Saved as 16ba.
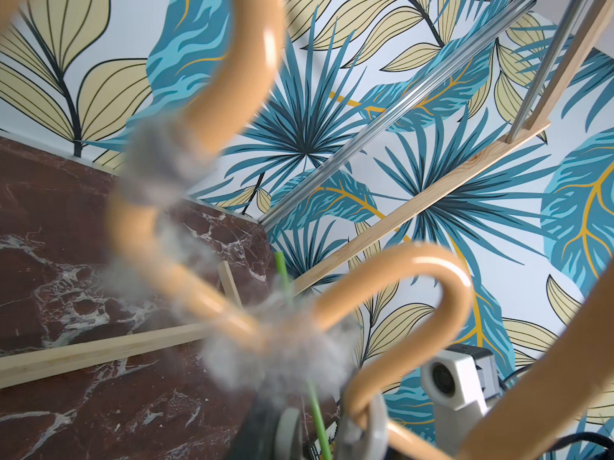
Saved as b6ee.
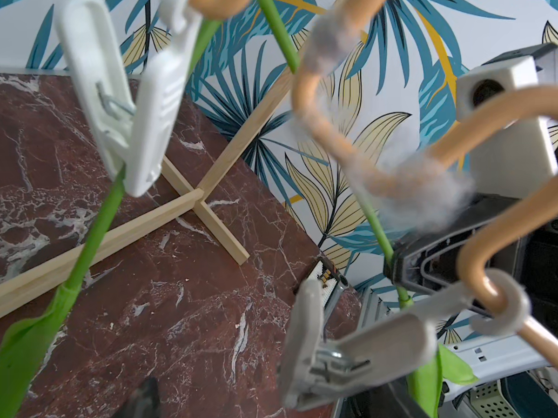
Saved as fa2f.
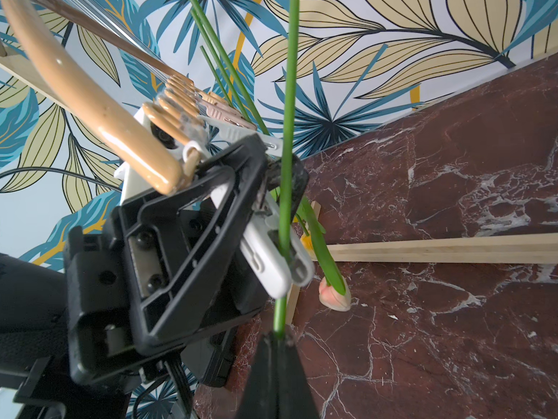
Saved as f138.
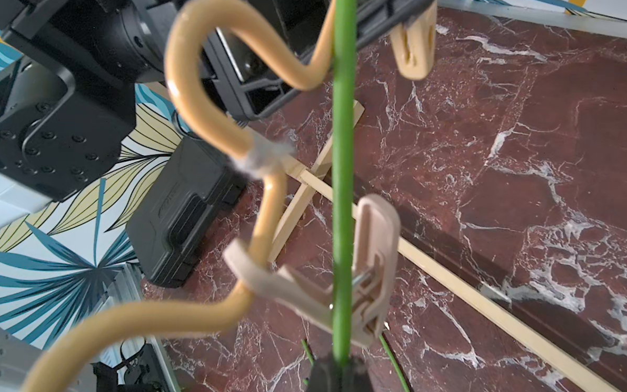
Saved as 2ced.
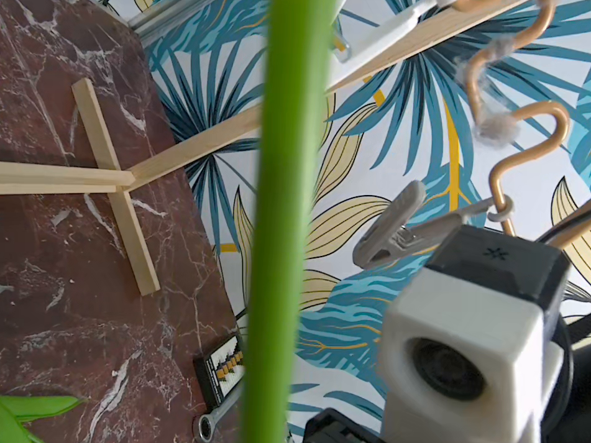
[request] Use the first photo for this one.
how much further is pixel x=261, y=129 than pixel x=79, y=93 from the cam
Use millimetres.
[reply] approx. 222 mm
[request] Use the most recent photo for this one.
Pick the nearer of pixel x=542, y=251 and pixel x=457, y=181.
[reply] pixel x=542, y=251
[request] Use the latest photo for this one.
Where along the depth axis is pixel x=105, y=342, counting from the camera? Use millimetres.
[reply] approx. 422 mm
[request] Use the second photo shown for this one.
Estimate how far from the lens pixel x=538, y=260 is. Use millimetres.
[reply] approx. 183 mm
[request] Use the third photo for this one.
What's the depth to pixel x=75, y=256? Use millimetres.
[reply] approx. 103 mm
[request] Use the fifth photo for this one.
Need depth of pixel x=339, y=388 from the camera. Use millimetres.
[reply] approx. 797 mm
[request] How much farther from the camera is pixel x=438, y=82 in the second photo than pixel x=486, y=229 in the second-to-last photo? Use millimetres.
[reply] 234 mm
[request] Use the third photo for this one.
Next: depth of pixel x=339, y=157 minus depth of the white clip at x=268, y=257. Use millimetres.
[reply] approx. 578 mm
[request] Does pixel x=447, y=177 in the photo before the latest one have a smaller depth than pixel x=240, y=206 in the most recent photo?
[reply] yes
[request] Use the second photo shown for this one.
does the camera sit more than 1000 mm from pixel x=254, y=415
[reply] no
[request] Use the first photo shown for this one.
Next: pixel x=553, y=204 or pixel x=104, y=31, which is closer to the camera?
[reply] pixel x=104, y=31
